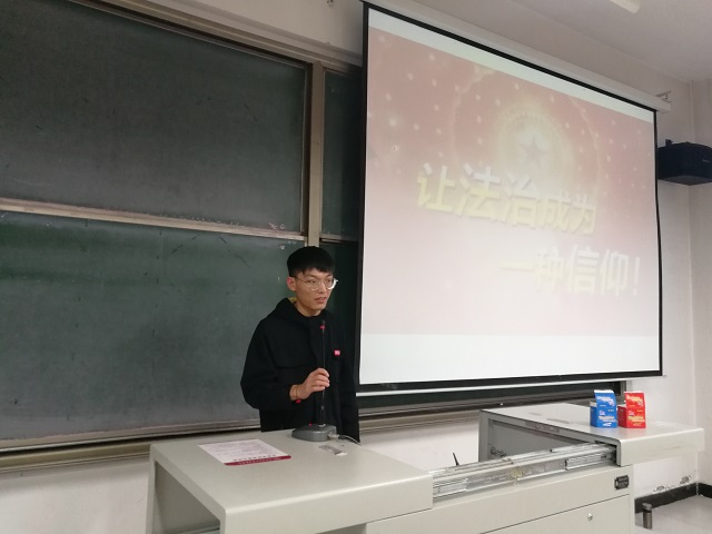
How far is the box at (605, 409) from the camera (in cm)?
238.9
